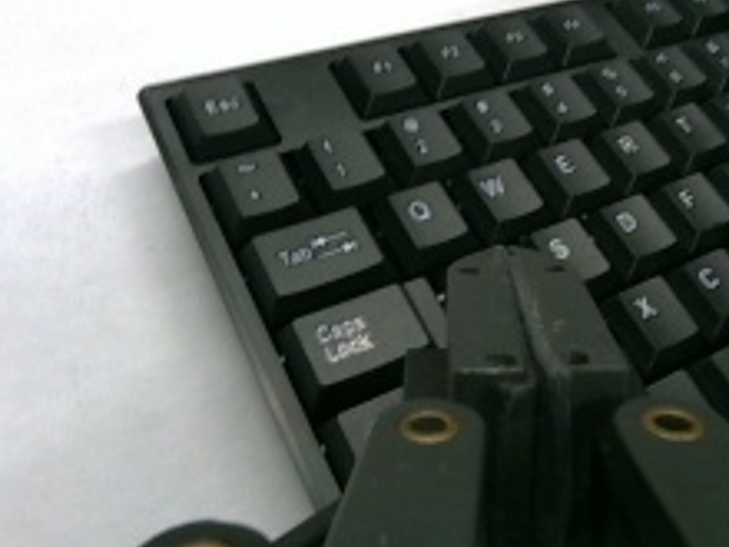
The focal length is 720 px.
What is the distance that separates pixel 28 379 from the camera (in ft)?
0.47

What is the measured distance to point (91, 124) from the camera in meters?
0.18

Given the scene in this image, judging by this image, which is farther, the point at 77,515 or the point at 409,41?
the point at 409,41

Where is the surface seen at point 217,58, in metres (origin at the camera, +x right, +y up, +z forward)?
(-0.038, 0.057, 0.195)

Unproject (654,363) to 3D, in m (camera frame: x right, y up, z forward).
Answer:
(0.057, -0.018, 0.136)

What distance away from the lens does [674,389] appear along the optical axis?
13.2 cm

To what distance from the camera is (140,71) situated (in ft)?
0.62

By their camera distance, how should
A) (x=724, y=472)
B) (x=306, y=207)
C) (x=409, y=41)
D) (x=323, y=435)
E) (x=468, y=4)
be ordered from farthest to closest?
(x=468, y=4), (x=409, y=41), (x=306, y=207), (x=323, y=435), (x=724, y=472)

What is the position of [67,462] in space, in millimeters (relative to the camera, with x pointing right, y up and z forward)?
(-52, -33, 134)

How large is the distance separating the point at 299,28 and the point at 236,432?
0.12m

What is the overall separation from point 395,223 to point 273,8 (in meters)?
0.10

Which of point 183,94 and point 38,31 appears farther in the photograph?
point 38,31

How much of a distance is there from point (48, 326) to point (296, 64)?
78mm

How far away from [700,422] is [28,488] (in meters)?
0.11

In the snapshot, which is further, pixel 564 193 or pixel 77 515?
pixel 564 193

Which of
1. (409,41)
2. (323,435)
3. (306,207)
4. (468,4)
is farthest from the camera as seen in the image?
(468,4)

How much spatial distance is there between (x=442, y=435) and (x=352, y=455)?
0.04 metres

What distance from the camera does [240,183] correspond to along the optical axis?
0.14m

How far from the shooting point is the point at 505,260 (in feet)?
0.35

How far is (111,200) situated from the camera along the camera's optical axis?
0.17m

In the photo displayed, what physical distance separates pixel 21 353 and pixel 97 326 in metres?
0.01

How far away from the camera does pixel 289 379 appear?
0.431ft

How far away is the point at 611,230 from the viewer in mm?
150
